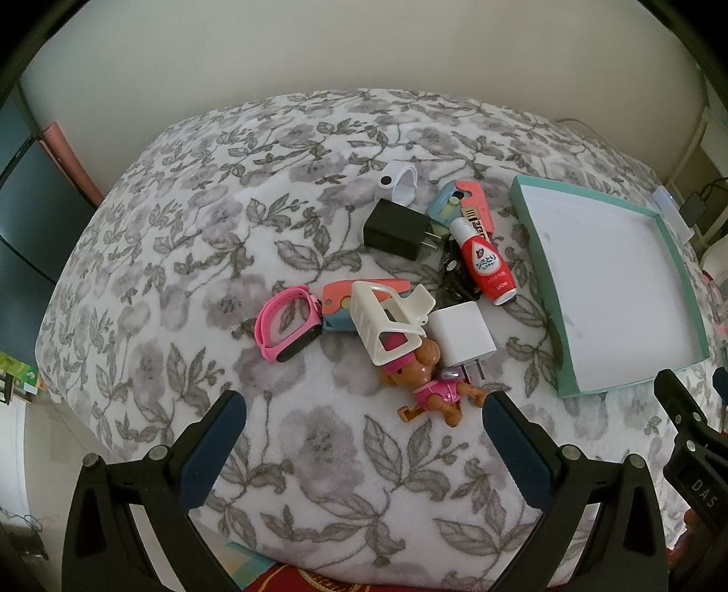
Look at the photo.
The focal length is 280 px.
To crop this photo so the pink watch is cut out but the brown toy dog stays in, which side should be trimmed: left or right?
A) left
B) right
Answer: A)
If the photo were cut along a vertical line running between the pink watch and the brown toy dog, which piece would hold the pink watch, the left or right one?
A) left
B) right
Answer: A)
